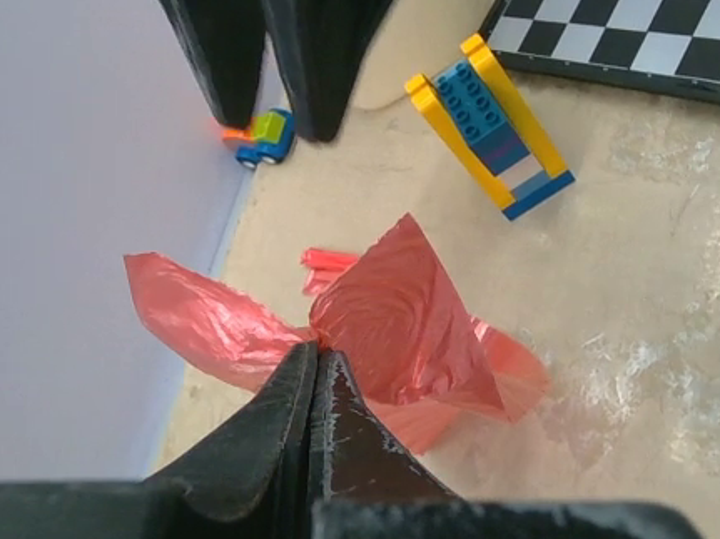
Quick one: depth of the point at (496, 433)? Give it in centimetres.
50.7 centimetres
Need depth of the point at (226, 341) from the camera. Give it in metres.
0.163 metres
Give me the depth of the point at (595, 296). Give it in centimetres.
50.1 centimetres
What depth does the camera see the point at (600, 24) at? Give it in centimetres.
55.6 centimetres
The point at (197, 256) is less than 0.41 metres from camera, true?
no
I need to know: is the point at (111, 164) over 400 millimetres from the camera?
yes
